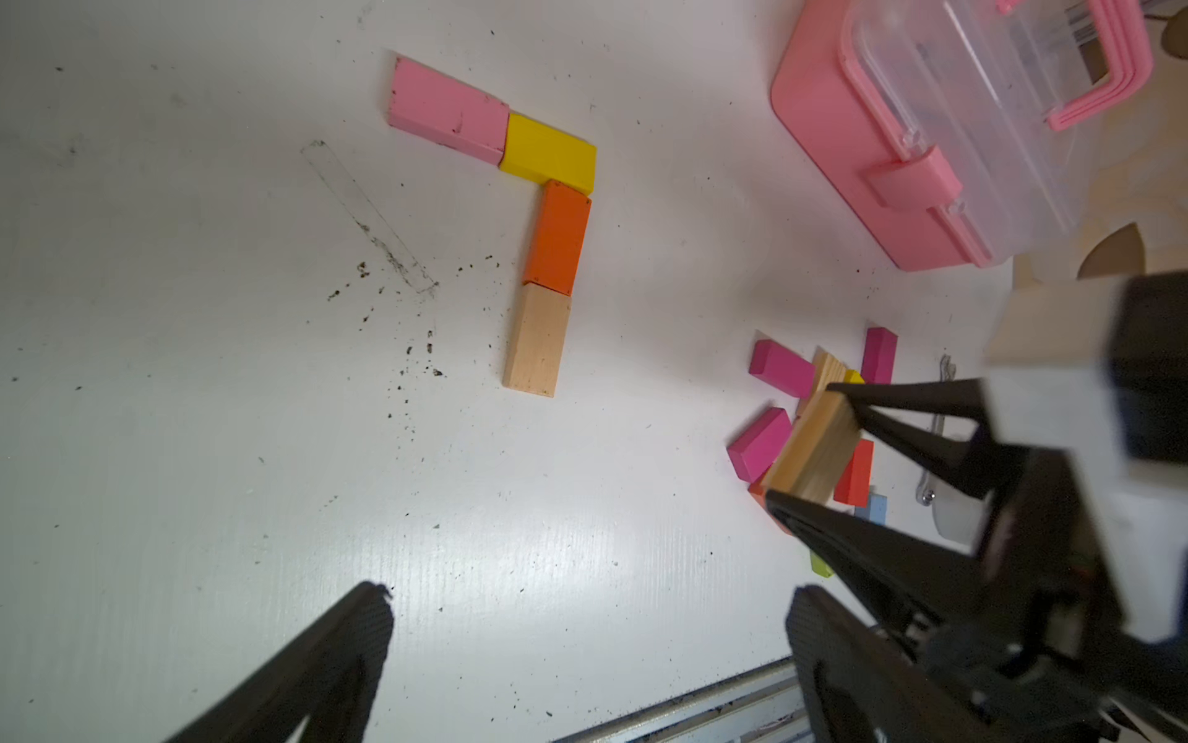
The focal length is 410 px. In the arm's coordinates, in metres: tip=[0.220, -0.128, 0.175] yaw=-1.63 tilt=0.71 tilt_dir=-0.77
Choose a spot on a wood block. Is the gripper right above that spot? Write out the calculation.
Wood block: pixel (542, 313)
Where the gripper would land: (454, 477)
Gap right in the picture ~ 0.046 m
Gap up in the picture ~ 0.089 m
Picture right, in the arm's axes = (cos(yaw), sin(yaw)) = (cos(-1.63), sin(-1.63)) = (-0.059, -0.998)
Picture up, in the arm's axes = (-sin(yaw), cos(yaw)) = (0.998, -0.059)
Move = gap right * picture right + gap up * picture up = 0.046 * (-0.059, -0.998) + 0.089 * (0.998, -0.059) = (0.086, -0.051) m
New position = tip + move = (0.220, -0.128) + (0.086, -0.051) = (0.306, -0.179) m
Distance to move = sqrt(0.086**2 + (-0.051)**2) = 0.100 m
Lined up (within 0.02 m)? 0.100 >= 0.02, so no
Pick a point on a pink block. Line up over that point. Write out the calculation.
Pink block: pixel (439, 109)
Where the gripper would land: (454, 477)
Gap right in the picture ~ -0.014 m
Gap up in the picture ~ 0.185 m
Picture right, in the arm's axes = (cos(yaw), sin(yaw)) = (cos(-1.63), sin(-1.63)) = (-0.059, -0.998)
Picture up, in the arm's axes = (-sin(yaw), cos(yaw)) = (0.998, -0.059)
Move = gap right * picture right + gap up * picture up = -0.014 * (-0.059, -0.998) + 0.185 * (0.998, -0.059) = (0.185, 0.003) m
New position = tip + move = (0.220, -0.128) + (0.185, 0.003) = (0.405, -0.125) m
Distance to move = sqrt(0.185**2 + 0.003**2) = 0.185 m
Lined up before the move (within 0.02 m)? 0.185 >= 0.02, so no
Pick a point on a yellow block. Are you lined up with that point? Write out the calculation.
Yellow block: pixel (546, 156)
Where the gripper would land: (454, 477)
Gap right in the picture ~ 0.047 m
Gap up in the picture ~ 0.177 m
Picture right, in the arm's axes = (cos(yaw), sin(yaw)) = (cos(-1.63), sin(-1.63)) = (-0.059, -0.998)
Picture up, in the arm's axes = (-sin(yaw), cos(yaw)) = (0.998, -0.059)
Move = gap right * picture right + gap up * picture up = 0.047 * (-0.059, -0.998) + 0.177 * (0.998, -0.059) = (0.174, -0.057) m
New position = tip + move = (0.220, -0.128) + (0.174, -0.057) = (0.394, -0.185) m
Distance to move = sqrt(0.174**2 + (-0.057)**2) = 0.183 m
Lined up (within 0.02 m)? 0.183 >= 0.02, so no
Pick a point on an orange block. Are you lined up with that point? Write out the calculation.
Orange block: pixel (559, 238)
Where the gripper would land: (454, 477)
Gap right in the picture ~ 0.055 m
Gap up in the picture ~ 0.132 m
Picture right, in the arm's axes = (cos(yaw), sin(yaw)) = (cos(-1.63), sin(-1.63)) = (-0.059, -0.998)
Picture up, in the arm's axes = (-sin(yaw), cos(yaw)) = (0.998, -0.059)
Move = gap right * picture right + gap up * picture up = 0.055 * (-0.059, -0.998) + 0.132 * (0.998, -0.059) = (0.128, -0.063) m
New position = tip + move = (0.220, -0.128) + (0.128, -0.063) = (0.348, -0.191) m
Distance to move = sqrt(0.128**2 + (-0.063)**2) = 0.143 m
Lined up (within 0.02 m)? 0.143 >= 0.02, so no
